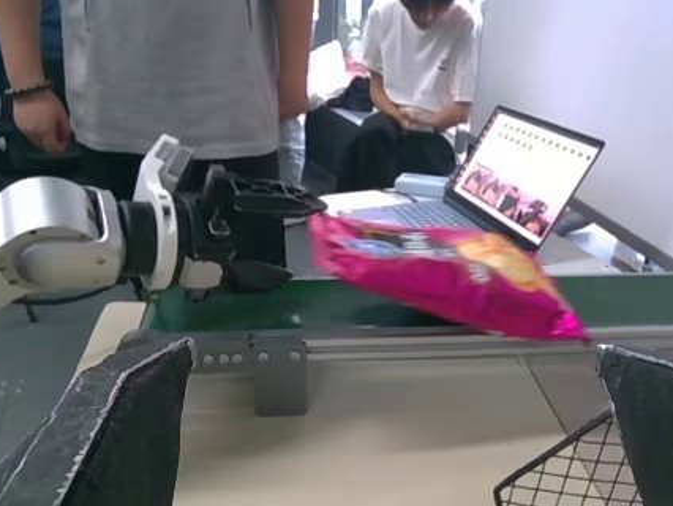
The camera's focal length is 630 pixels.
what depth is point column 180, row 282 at ~16.6 in
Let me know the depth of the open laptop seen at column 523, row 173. ~42.1 in
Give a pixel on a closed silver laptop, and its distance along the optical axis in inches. no closed silver laptop visible
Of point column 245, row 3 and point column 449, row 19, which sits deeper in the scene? point column 449, row 19
